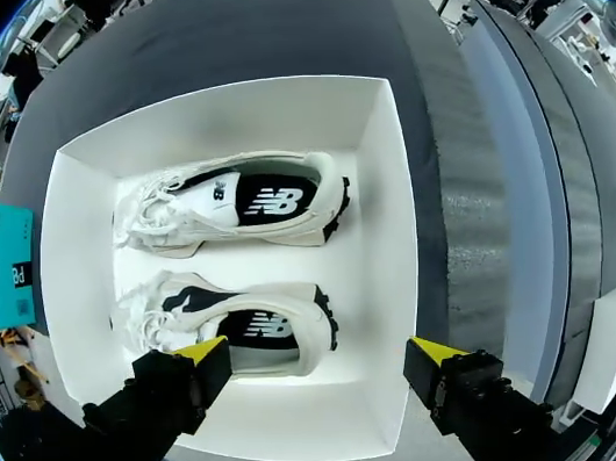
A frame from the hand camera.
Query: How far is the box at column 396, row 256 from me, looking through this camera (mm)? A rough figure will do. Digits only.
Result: 173
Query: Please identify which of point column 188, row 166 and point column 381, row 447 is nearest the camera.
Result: point column 381, row 447
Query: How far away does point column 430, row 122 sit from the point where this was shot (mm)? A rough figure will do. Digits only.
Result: 309
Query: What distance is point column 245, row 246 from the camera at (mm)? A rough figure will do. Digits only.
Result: 289
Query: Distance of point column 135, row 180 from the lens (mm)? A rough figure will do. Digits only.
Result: 306
